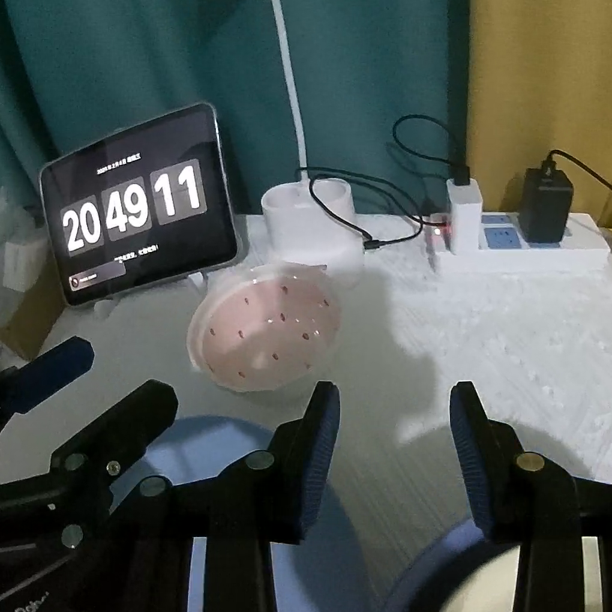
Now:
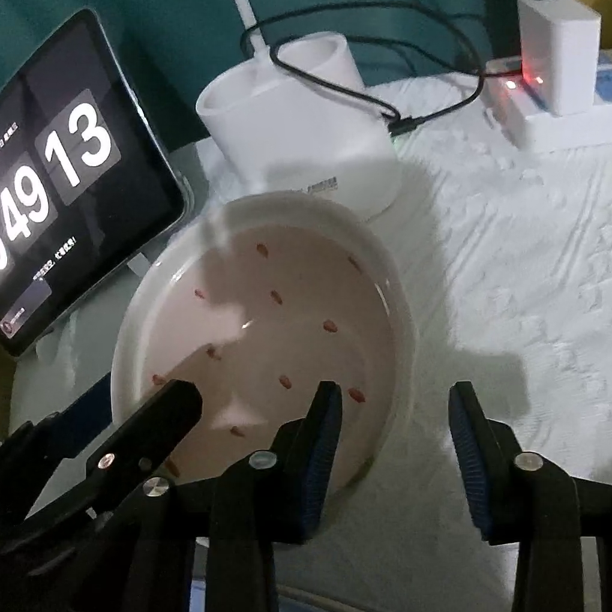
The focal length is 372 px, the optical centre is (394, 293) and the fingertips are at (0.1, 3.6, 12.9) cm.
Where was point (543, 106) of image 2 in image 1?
[448, 247]
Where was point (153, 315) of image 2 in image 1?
[213, 310]
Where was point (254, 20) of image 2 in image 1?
[305, 165]
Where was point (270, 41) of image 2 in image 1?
[311, 176]
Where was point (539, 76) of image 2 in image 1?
[448, 230]
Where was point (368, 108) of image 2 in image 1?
[353, 231]
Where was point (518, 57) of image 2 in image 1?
[450, 213]
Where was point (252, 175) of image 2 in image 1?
[282, 250]
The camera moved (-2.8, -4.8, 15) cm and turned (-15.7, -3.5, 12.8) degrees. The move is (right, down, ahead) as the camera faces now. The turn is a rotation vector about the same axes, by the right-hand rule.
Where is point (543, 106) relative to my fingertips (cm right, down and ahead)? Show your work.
Same point in image 1: (448, 247)
Lens distortion: too large to triangulate
Depth by eye ~ 16.7 cm
Right of the camera ~ 7.9 cm
Down from the camera ~ -9.9 cm
Offset = (right, down, depth) - fingertips = (7.9, -9.9, 16.7) - (0.1, 3.6, 12.9) = (7.8, -13.5, 3.8) cm
If I closed now, would that point be between the fingertips? no
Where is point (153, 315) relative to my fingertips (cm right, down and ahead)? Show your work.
Same point in image 1: (213, 310)
Lens distortion: too large to triangulate
Depth by eye ~ 13.1 cm
Right of the camera ~ -10.0 cm
Down from the camera ~ 0.9 cm
Offset = (right, down, depth) - fingertips = (-10.0, 0.9, 13.1) - (0.1, 3.6, 12.9) = (-10.1, -2.7, 0.2) cm
If I closed now, would that point be between the fingertips? no
